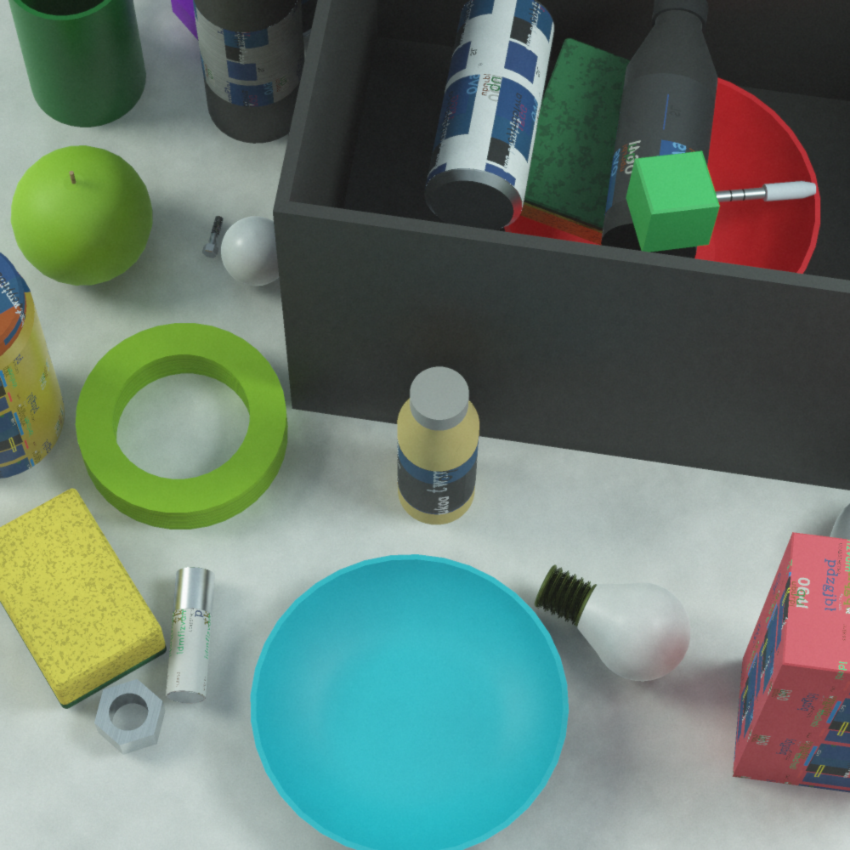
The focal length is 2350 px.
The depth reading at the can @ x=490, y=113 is 1.3 meters.
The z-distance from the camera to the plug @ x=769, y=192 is 1.3 meters.
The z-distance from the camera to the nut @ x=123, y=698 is 1.2 meters.
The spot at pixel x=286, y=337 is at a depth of 1.2 meters.
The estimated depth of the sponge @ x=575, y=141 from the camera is 1.3 meters.
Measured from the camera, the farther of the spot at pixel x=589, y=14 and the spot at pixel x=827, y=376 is the spot at pixel x=589, y=14.
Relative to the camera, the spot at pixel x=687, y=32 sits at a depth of 1.3 meters.
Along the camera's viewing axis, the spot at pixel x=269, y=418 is 1.3 meters out.
